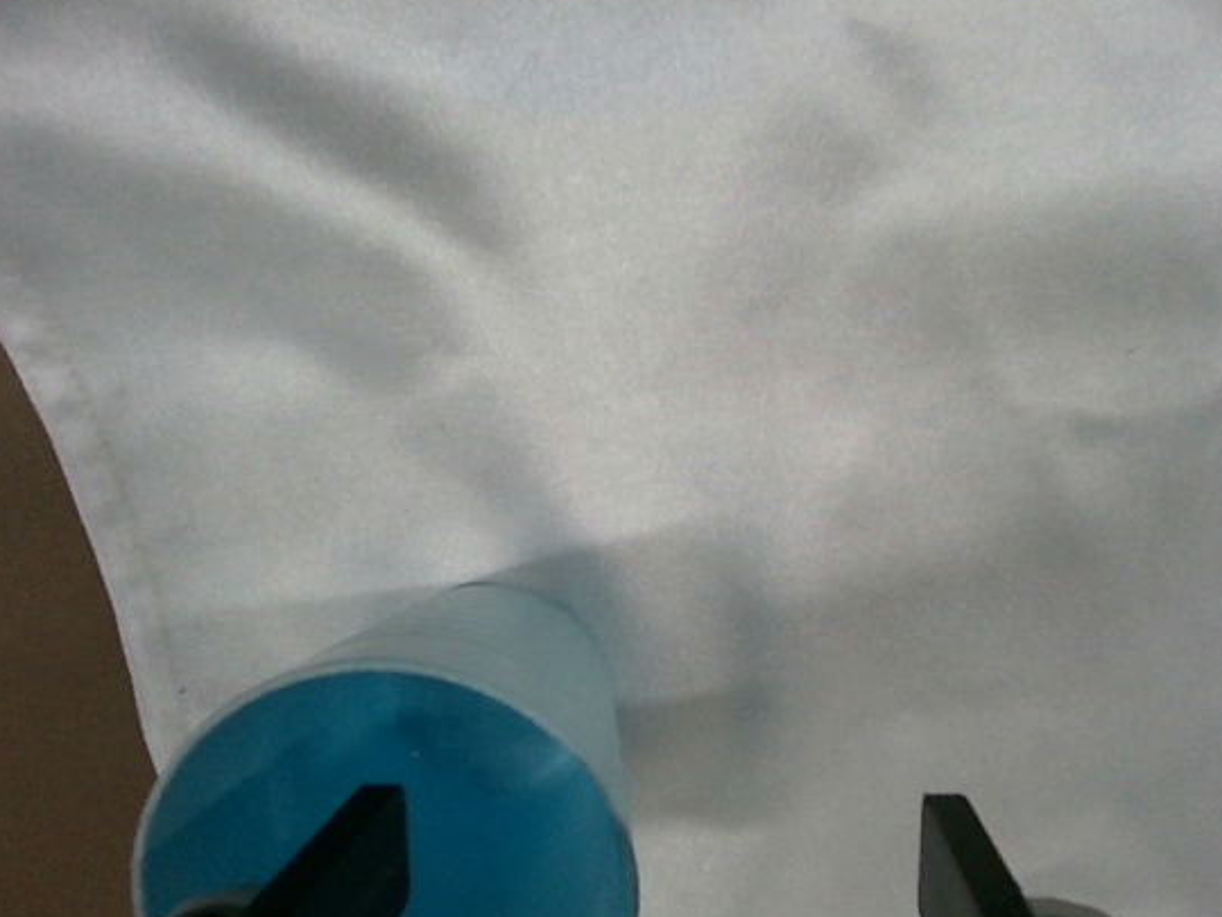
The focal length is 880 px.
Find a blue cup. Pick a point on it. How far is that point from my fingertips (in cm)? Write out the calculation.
Where the fingertips would meet: at (665, 832), depth ≈ 16.4 cm
Blue cup: at (408, 700), depth ≈ 21.1 cm
Ahead = object depth - fingertip depth = 21.1 - 16.4 = 4.7 cm
Right of the fingertips ≈ -6.5 cm
Down from the fingertips ≈ -1.4 cm
Straight-line distance = √(ahead² + right² + down²) = √(4.7² + (-6.5)² + (-1.4)²) = 8.1 cm
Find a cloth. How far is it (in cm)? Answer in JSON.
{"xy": [922, 333], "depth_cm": 20.1}
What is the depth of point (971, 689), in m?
0.217
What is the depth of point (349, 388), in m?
0.197
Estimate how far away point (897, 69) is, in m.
0.188
